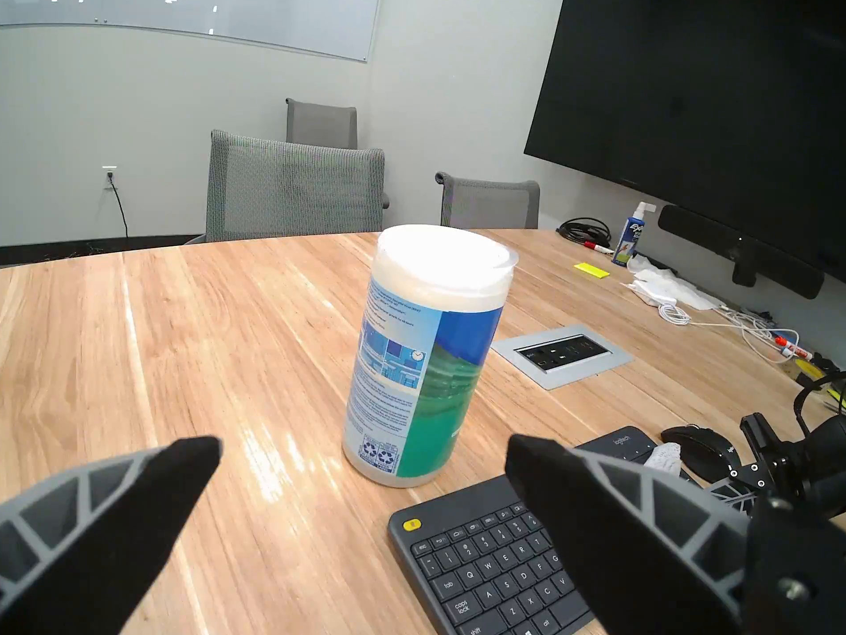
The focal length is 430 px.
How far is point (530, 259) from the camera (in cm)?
108.3
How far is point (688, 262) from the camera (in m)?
1.218
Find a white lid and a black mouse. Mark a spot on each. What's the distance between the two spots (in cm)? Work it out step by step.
White lid: pixel (447, 268), depth ≈ 28.5 cm
Black mouse: pixel (707, 451), depth ≈ 45.3 cm
Gap across the image ≈ 39.1 cm
Depth gap = 45.3 - 28.5 = 16.8 cm
Total distance = √(gap across the image² + depth gap²) = √(39.1² + 16.8²) = 42.6 cm
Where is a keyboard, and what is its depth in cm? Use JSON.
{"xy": [483, 567], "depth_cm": 30.7}
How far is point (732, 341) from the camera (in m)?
0.852
